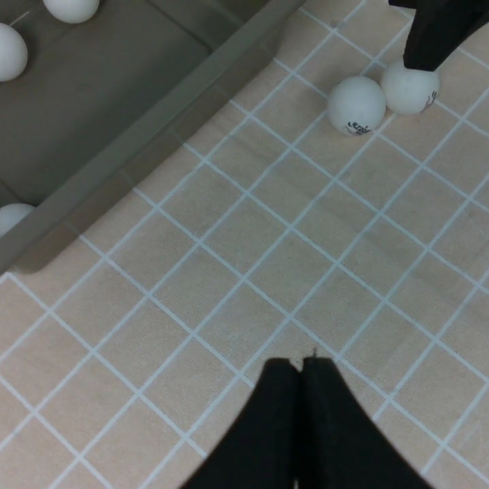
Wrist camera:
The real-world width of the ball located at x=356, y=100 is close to 3.8 cm.
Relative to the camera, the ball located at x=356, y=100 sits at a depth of 39.4 cm.
